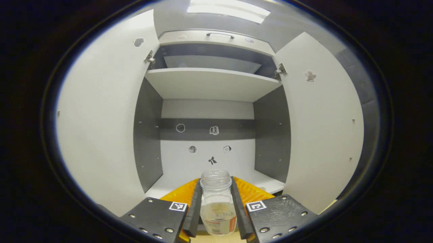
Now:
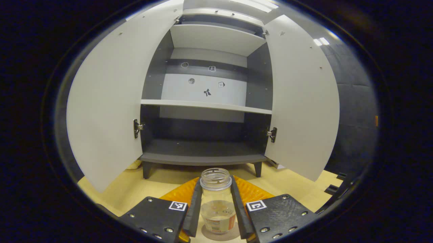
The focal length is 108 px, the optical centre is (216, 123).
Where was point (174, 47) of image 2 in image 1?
[162, 99]
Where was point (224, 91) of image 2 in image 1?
[231, 157]
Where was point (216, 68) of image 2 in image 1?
[219, 129]
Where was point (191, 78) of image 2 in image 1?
[191, 145]
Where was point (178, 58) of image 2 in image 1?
[171, 117]
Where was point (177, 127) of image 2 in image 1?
hidden
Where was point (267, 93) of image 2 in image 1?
[282, 165]
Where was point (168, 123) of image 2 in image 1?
hidden
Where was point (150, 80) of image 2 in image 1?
[144, 171]
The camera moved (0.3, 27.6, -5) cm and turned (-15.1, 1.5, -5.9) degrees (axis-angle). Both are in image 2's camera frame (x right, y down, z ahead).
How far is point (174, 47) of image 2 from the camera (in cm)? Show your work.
In image 1: (162, 99)
Lens distortion: too large to triangulate
Estimated depth ≈ 50.2 cm
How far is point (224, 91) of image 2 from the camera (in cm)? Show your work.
In image 1: (231, 157)
Lens distortion: too large to triangulate
Estimated depth ≈ 63.2 cm
